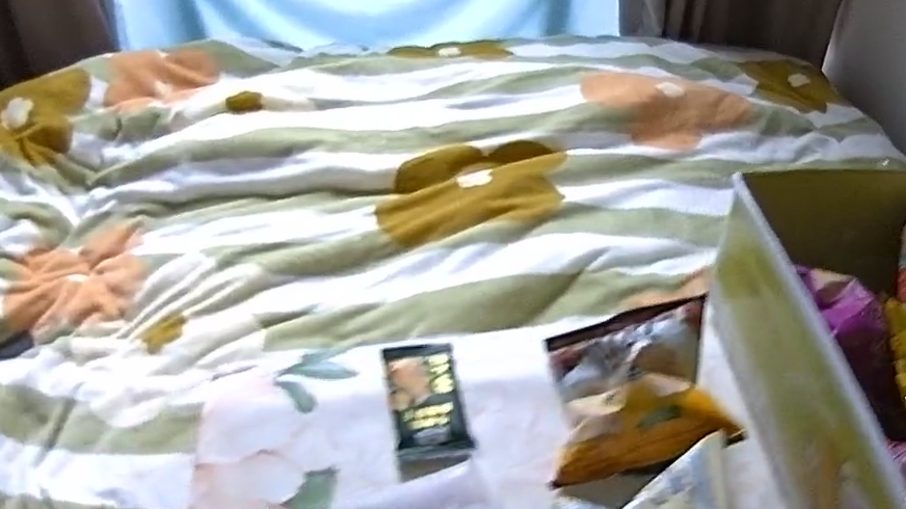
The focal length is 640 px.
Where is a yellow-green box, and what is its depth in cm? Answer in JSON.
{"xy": [792, 381], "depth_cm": 36.7}
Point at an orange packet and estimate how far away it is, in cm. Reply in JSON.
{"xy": [636, 433], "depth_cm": 37.6}
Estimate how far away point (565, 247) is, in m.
0.806
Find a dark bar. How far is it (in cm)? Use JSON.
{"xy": [428, 402], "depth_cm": 43.0}
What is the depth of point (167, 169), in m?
0.888
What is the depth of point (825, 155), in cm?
102.2
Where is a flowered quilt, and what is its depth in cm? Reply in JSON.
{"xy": [293, 215], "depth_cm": 86.0}
